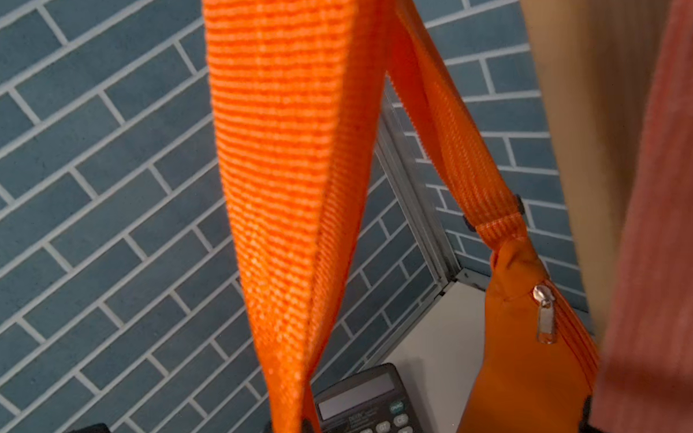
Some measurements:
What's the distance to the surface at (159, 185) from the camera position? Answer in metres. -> 0.388 m.
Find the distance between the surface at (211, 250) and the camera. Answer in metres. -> 0.434 m.
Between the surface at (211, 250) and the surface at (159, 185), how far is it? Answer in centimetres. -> 9.3 cm.
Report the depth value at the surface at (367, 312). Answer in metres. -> 0.579 m.
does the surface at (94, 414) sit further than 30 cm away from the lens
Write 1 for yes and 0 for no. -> 1
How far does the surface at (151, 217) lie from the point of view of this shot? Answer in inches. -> 15.3 in.
